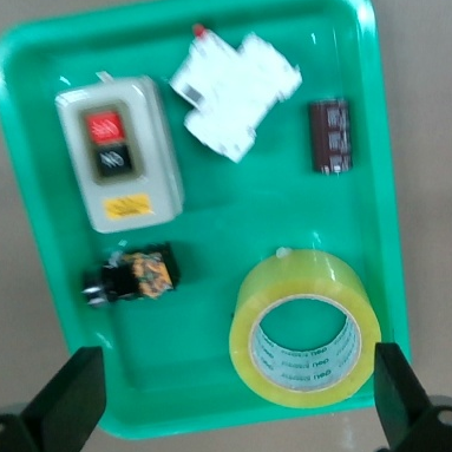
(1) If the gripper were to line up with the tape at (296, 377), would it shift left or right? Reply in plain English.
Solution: The side of the gripper that the tape at (296, 377) is on is the right.
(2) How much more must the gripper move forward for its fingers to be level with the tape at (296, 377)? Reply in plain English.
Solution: Along the gripper's pointing direction, the tape at (296, 377) lies ahead of the fingertips by 7.3 in.
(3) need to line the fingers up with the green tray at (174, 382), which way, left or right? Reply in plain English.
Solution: With respect to the fingers, the green tray at (174, 382) is located on the left.
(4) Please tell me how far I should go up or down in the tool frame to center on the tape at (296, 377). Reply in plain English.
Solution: The gripper's vertical error to the tape at (296, 377), expressed in its own frame, is 4.3 in down.
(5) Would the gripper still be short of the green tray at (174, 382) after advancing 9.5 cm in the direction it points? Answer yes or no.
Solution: Yes.
